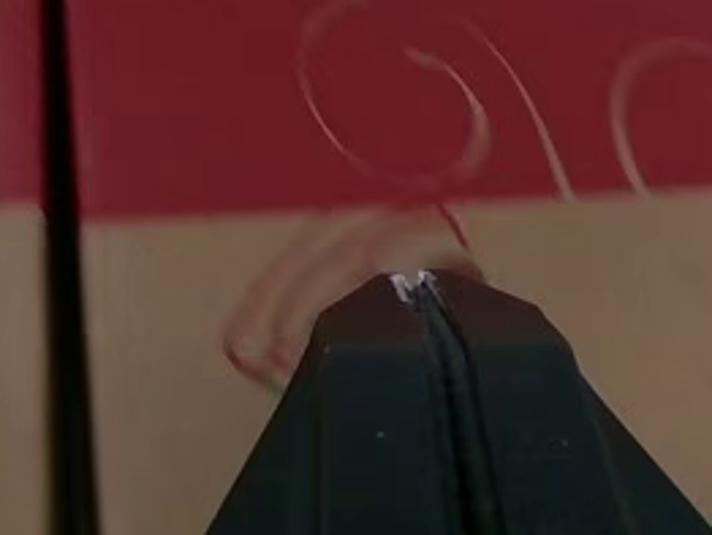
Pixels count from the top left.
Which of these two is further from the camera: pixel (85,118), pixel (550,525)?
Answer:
Pixel (85,118)
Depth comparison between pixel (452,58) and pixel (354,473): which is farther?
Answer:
Pixel (452,58)
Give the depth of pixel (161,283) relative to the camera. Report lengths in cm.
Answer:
10.3 cm
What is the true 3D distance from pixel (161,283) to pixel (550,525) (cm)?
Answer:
5.1 cm
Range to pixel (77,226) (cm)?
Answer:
10.4 cm
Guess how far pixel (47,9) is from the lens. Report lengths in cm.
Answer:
11.5 cm
